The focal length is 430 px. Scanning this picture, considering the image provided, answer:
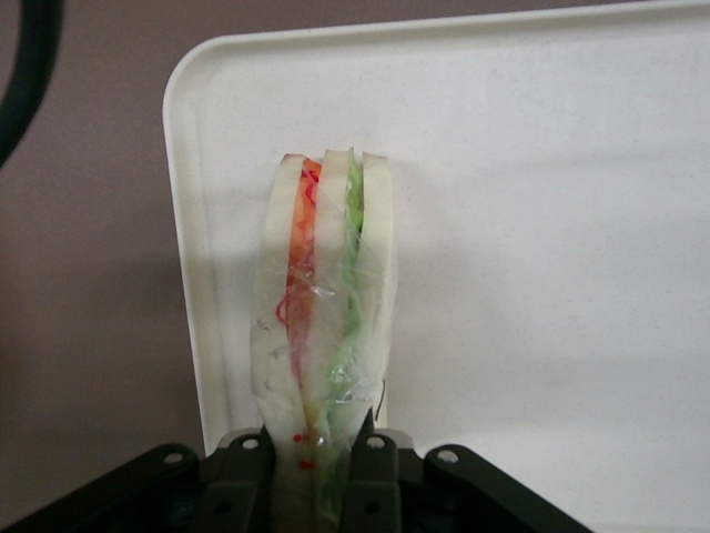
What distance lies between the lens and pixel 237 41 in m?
0.190

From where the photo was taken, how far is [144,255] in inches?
8.88

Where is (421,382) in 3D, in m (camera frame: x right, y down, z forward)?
(0.033, 0.057, 0.222)

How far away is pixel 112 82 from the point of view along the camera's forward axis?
209mm

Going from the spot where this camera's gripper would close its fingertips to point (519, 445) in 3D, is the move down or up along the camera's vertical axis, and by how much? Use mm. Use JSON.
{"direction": "down", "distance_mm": 39}

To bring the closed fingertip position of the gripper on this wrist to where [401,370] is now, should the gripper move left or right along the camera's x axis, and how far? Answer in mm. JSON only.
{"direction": "right", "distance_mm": 34}

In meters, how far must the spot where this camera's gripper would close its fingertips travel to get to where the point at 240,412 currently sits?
0.091

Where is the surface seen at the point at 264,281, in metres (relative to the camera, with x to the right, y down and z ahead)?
(-0.030, 0.003, 0.140)

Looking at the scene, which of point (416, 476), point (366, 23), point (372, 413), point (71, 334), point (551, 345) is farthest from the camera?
point (71, 334)

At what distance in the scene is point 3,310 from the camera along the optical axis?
24.1 centimetres

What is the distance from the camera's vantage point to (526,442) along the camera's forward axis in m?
0.224

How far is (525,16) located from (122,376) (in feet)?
0.888

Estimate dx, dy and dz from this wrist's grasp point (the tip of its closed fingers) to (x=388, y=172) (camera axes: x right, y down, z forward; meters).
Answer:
(0.024, -0.091, 0.005)

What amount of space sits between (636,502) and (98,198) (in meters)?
0.323

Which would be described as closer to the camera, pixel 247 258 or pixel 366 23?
pixel 366 23

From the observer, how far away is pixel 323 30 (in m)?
0.187

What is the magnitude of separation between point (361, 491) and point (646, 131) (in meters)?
0.193

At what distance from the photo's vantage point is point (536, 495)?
0.312 feet

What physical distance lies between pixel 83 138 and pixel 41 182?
3.5cm

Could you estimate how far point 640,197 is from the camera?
7.64 inches

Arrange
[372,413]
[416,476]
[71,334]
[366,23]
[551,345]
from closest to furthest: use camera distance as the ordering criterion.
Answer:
[416,476], [372,413], [366,23], [551,345], [71,334]

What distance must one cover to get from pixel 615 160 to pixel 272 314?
6.53 inches

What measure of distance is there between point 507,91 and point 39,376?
0.293 m

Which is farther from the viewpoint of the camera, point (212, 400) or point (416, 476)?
point (212, 400)

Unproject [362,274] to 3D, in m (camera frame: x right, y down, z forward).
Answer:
(0.001, 0.001, 0.140)

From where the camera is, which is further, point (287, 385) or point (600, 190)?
point (600, 190)

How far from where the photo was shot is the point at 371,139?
0.200 m
